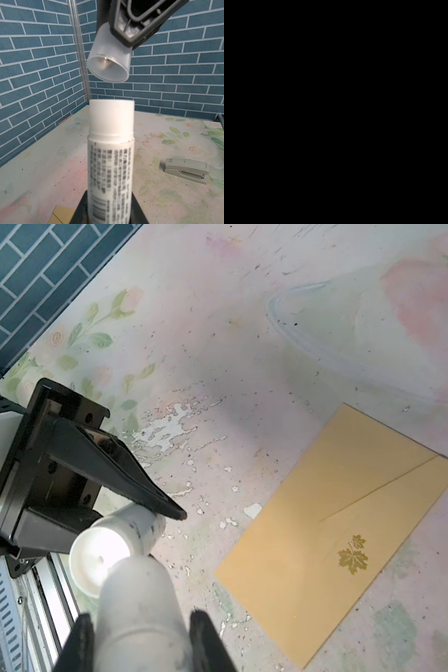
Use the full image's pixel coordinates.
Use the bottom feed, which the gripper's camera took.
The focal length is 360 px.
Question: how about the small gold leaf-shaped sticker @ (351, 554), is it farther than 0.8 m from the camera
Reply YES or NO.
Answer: NO.

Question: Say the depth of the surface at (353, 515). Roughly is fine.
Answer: 0.39 m.

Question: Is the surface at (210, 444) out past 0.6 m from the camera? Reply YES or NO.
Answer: NO.

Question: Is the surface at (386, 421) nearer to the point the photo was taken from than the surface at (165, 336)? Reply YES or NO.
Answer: YES.

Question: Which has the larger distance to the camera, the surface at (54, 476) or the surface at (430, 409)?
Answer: The surface at (430, 409).

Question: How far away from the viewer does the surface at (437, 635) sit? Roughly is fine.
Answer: 0.35 m.

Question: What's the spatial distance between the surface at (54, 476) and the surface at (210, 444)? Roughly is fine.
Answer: 0.27 m.

